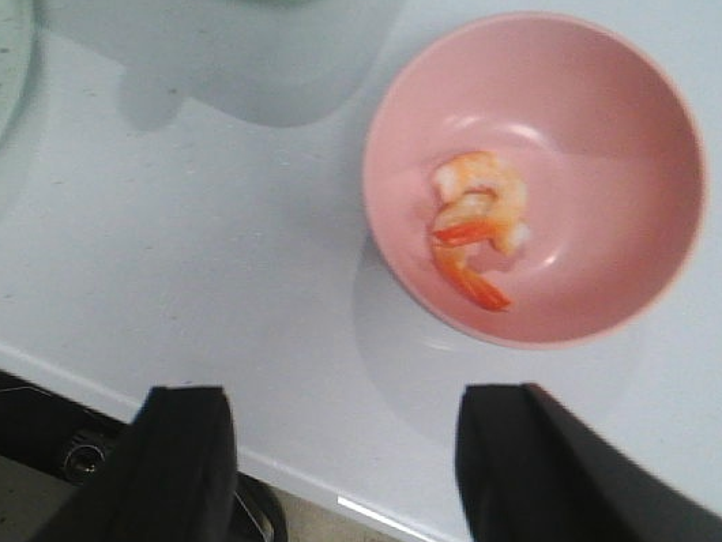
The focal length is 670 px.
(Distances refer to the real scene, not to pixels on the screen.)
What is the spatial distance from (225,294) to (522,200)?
0.460 ft

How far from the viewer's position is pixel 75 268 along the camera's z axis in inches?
11.78

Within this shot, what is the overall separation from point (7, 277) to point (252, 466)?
13.8 centimetres

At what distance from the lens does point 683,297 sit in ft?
1.065

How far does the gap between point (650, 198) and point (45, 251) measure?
0.870 ft

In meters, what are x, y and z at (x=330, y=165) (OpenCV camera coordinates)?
(-0.015, -0.050, 0.318)

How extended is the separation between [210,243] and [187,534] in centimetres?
23.9

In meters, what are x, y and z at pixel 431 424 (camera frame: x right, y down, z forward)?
(0.031, 0.069, 0.305)

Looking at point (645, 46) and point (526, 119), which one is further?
point (645, 46)

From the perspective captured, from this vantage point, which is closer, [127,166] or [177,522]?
[177,522]

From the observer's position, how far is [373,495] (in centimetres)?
29.8

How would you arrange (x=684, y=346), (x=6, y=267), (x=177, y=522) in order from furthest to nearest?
(x=684, y=346)
(x=6, y=267)
(x=177, y=522)

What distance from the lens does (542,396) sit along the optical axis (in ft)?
0.344

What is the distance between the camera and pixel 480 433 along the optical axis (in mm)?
100

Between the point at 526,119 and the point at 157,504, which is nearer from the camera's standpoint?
the point at 157,504

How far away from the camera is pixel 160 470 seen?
0.088 m

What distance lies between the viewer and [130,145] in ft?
1.015

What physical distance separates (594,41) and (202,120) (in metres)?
0.175

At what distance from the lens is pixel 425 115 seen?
29.1cm

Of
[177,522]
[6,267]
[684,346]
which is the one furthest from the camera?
[684,346]

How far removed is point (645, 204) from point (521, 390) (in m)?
0.211

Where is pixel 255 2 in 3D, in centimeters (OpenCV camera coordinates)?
(-5.2, -13.2, 32.6)

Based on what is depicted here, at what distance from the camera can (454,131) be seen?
0.307 metres
